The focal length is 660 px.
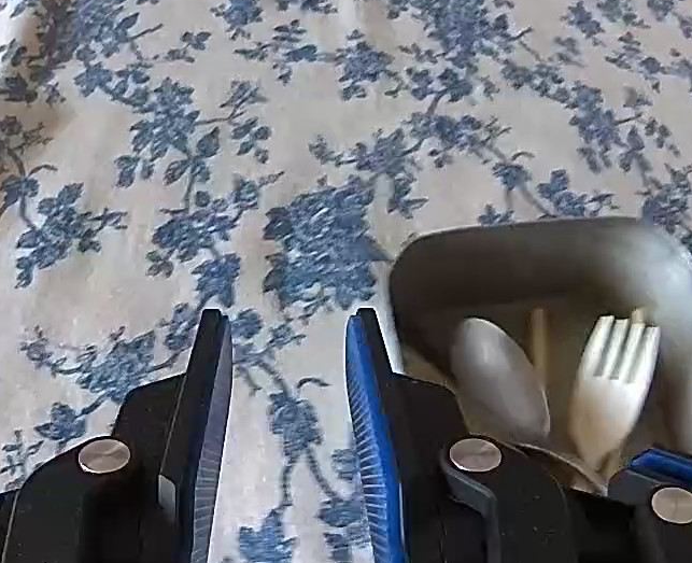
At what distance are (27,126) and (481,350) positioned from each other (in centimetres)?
23.7

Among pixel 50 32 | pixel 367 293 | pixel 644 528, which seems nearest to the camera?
pixel 644 528

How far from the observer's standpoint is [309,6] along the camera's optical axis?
38.1cm

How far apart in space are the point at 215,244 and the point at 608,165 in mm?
209

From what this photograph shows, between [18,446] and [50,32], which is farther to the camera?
[50,32]

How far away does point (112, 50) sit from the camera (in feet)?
1.11

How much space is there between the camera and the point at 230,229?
11.00 inches

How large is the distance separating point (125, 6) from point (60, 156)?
0.13 metres

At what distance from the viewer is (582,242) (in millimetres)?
239

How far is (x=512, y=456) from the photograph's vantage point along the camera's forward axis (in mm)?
87

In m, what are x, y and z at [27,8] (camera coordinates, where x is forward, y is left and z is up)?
(0.342, 0.193, 0.161)

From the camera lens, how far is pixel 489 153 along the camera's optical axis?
12.83 inches

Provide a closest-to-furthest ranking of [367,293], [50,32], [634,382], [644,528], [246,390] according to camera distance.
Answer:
[644,528]
[634,382]
[246,390]
[367,293]
[50,32]

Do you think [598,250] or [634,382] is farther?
[598,250]

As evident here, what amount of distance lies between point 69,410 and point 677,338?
0.756 ft

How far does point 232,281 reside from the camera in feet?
0.87

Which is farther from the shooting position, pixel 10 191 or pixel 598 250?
pixel 10 191

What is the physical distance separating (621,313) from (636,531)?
0.21 meters

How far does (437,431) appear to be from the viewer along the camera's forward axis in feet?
0.32

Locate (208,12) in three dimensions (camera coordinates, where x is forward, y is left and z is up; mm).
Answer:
(366, 82, 159)

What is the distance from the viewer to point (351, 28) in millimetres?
370

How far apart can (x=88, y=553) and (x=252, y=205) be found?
231 millimetres

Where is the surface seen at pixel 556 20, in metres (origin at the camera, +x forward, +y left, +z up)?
(0.407, -0.146, 0.170)
